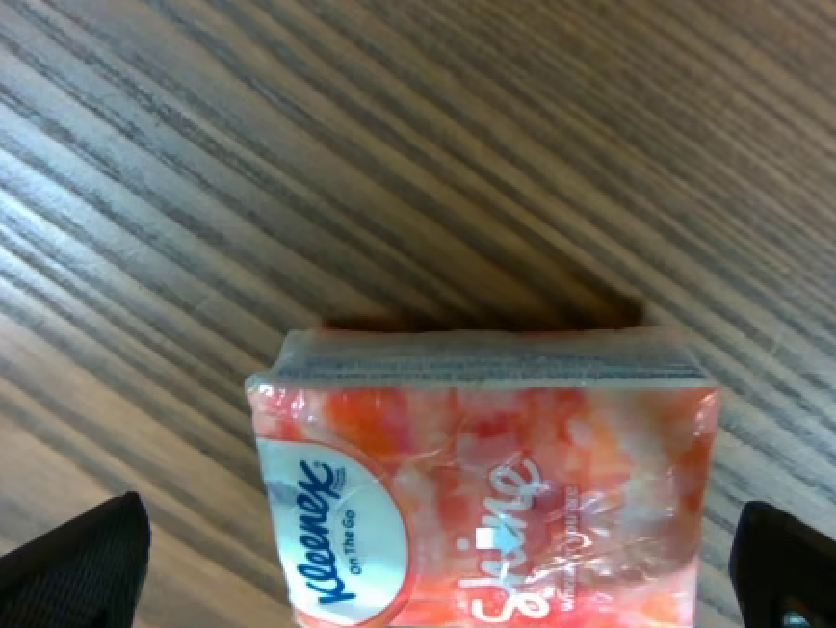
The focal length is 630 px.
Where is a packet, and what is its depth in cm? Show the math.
Location: (486, 457)
Edges: (266, 485), (704, 485)
Size in pixels = 704 - 266 = 438 px
Physical size ≈ 7.1 cm
Distance from the camera = focal length · physical size / size in pixels = 630 · 7.1 / 438 = 10.2 cm
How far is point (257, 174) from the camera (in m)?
0.12
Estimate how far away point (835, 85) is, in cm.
10.8
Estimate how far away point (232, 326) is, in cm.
12.9
